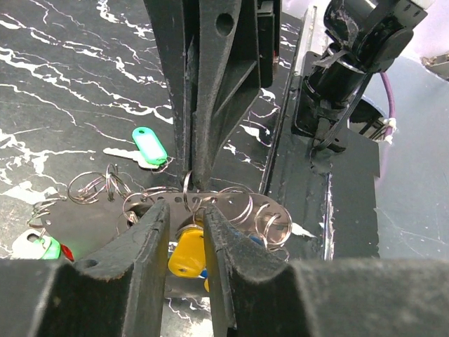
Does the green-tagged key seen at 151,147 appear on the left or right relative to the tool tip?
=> left
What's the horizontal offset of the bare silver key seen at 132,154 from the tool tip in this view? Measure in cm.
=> left by 5.2
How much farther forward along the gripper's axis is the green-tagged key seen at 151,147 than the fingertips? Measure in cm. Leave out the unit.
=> 12.2
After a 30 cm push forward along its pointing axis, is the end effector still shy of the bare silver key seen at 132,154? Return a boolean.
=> False
